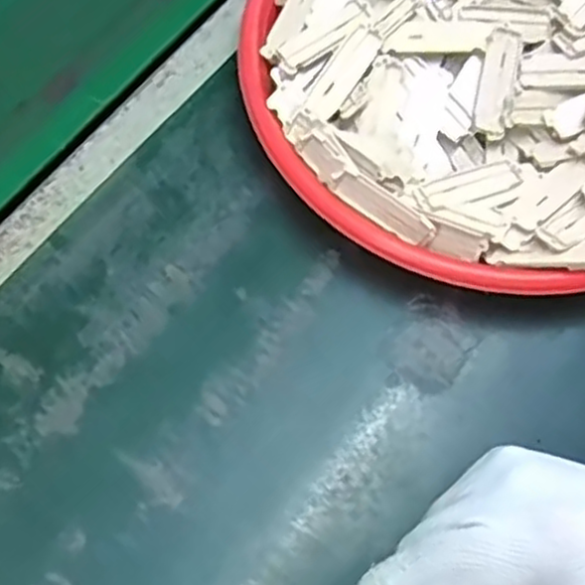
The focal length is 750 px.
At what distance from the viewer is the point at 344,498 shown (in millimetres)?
362

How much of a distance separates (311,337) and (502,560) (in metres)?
0.165

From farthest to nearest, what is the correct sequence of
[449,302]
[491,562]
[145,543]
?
[449,302], [145,543], [491,562]

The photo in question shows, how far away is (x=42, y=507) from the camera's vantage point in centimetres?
35.6

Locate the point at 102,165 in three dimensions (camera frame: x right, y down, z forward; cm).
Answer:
(-10.9, -7.2, 43.9)

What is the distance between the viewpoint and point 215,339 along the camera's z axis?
39.5 centimetres

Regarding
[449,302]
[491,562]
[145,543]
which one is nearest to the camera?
[491,562]

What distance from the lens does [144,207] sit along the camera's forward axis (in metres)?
0.426

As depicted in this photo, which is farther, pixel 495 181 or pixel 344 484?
pixel 495 181

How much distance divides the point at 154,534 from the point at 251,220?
17.5 cm

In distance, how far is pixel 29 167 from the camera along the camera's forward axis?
1.467 ft

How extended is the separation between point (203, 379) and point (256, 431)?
3.9cm

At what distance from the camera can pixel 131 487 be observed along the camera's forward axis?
36.1 centimetres

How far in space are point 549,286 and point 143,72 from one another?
0.275 meters

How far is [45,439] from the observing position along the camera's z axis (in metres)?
0.371

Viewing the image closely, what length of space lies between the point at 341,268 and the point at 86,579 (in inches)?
7.98

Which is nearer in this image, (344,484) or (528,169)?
(344,484)

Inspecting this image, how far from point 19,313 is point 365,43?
0.232 m

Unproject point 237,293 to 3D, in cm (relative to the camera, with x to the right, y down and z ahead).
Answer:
(-2.9, 0.1, 40.8)

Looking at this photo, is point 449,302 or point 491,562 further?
point 449,302

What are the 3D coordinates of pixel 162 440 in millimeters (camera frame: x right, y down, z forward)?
(-65, 74, 371)

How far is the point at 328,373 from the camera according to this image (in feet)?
1.267

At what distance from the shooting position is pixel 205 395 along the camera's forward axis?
38.1cm
